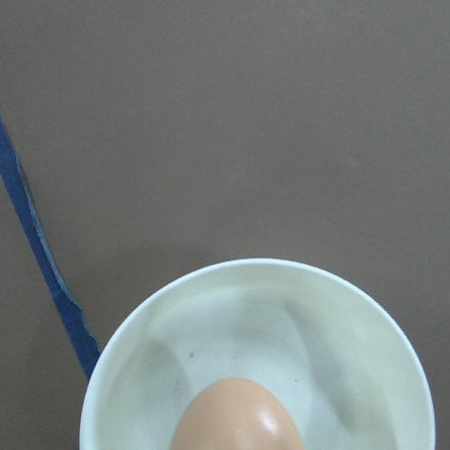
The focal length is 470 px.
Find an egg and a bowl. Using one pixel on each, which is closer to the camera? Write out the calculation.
Egg: at (237, 438), depth ≈ 15.1 cm
Bowl: at (285, 324), depth ≈ 20.3 cm
Depths: 15.1 < 20.3
Answer: egg
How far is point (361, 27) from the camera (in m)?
0.217
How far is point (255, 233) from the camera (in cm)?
21.2
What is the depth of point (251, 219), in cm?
21.2
